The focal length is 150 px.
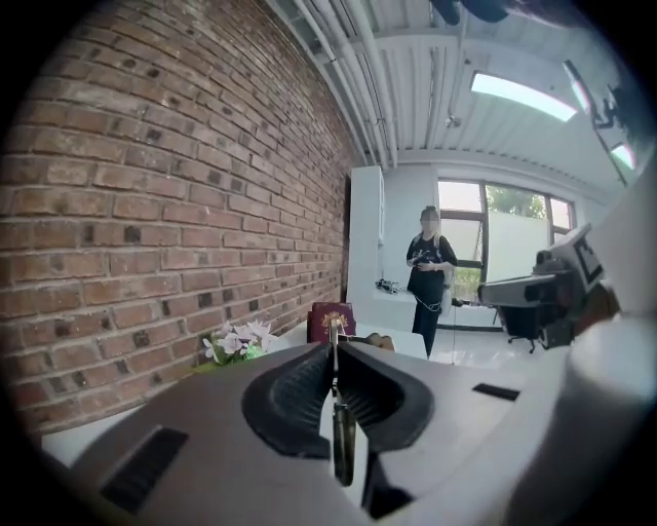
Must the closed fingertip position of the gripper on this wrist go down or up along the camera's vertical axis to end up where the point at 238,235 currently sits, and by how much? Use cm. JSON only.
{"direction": "up", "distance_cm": 14.2}

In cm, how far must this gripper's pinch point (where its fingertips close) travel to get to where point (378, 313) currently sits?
128.1

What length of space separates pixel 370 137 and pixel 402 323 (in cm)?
208.8

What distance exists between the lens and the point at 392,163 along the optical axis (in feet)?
6.579

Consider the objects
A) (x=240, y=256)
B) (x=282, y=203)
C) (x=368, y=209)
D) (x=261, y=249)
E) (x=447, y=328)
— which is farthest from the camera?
(x=447, y=328)

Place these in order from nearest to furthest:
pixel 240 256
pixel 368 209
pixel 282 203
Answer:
pixel 240 256 → pixel 282 203 → pixel 368 209

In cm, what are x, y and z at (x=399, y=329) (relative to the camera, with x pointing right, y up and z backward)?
(59.4, -56.8, -119.9)

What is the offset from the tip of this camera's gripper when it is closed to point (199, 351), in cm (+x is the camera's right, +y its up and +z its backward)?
(-38.7, -20.5, -22.2)

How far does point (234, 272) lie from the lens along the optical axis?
1.492ft

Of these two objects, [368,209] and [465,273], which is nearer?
[368,209]

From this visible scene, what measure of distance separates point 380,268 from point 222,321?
170.7 cm

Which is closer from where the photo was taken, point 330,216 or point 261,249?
point 261,249

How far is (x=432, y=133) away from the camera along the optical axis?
1.535 m

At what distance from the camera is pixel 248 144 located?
43.3 centimetres

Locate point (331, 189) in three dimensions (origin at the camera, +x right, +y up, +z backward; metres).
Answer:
(0.005, 0.542, -1.076)

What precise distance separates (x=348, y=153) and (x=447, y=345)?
108.20 inches

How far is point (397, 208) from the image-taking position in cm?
225.0

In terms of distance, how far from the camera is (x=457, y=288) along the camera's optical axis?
221.6 cm

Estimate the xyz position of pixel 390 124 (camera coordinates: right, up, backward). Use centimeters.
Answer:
(62.9, 144.4, -123.5)

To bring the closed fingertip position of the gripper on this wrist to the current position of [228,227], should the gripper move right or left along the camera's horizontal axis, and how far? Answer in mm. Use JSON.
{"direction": "left", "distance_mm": 323}

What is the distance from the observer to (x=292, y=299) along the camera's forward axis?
2.461ft

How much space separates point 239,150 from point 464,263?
10.332 ft

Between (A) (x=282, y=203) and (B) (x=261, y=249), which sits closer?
(B) (x=261, y=249)

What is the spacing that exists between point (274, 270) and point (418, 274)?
137.5 centimetres

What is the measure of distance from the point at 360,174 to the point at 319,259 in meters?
0.885

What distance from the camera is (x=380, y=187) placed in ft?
3.990

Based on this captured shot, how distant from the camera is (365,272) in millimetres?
1285
